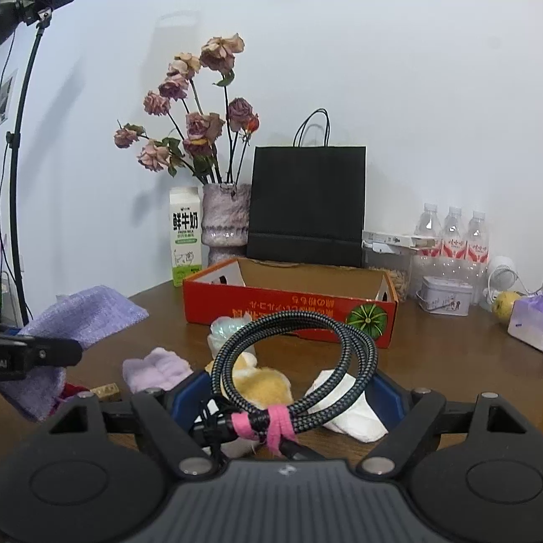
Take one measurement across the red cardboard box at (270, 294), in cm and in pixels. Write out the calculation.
Actual size: about 32.4 cm
Edge pixels: (183, 283), (396, 311)
Apparent size = sqrt((396 - 183)^2 + (311 - 283)^2) = 215 px
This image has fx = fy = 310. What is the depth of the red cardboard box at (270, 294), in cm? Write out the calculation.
Depth = focal length * actual size / apparent size = 310 * 32.4 / 215 = 46.7 cm
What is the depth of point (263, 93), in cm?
68.8
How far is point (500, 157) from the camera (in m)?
0.575
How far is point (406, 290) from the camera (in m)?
0.645
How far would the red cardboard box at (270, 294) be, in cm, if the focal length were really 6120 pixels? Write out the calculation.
Depth = focal length * actual size / apparent size = 6120 * 32.4 / 215 = 922.3 cm
